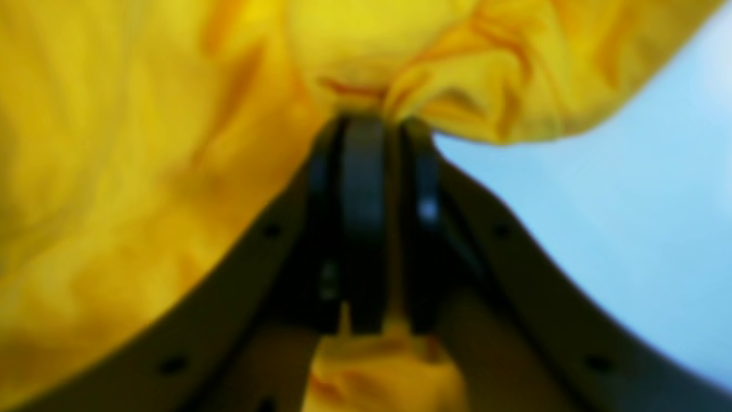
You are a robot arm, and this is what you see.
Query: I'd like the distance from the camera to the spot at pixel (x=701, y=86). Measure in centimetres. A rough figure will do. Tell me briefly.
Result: 11 cm, roughly.
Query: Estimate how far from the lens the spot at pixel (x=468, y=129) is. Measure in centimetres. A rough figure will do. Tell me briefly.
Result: 12 cm or so.
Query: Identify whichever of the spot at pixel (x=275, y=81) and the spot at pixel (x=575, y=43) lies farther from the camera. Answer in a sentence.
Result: The spot at pixel (x=275, y=81) is the farther one.
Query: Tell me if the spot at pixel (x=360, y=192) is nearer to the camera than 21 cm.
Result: Yes.
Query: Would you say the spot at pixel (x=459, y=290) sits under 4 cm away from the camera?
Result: No.
